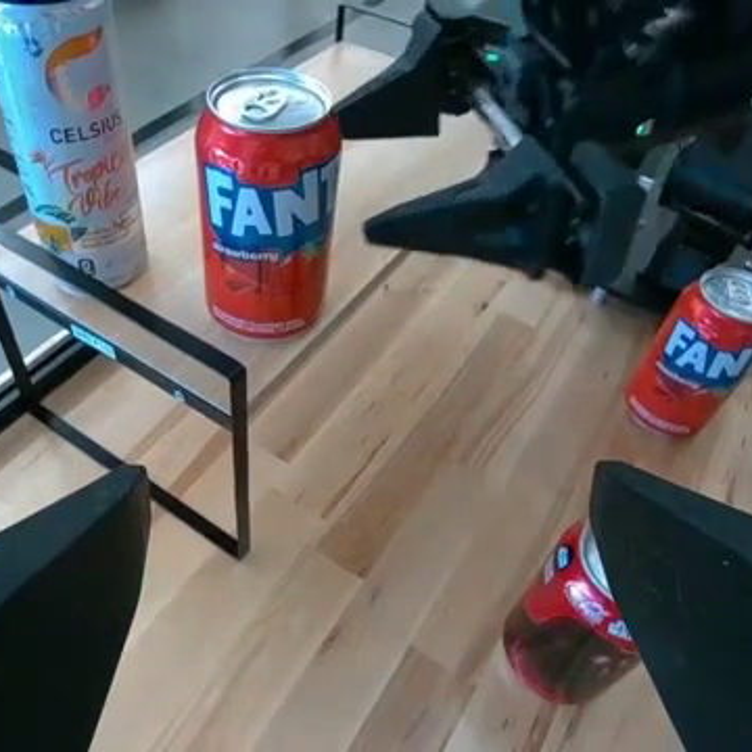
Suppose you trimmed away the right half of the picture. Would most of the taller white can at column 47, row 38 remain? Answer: Yes.
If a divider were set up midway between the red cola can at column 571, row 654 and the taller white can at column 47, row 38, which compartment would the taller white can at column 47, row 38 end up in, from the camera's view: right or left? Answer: Left.
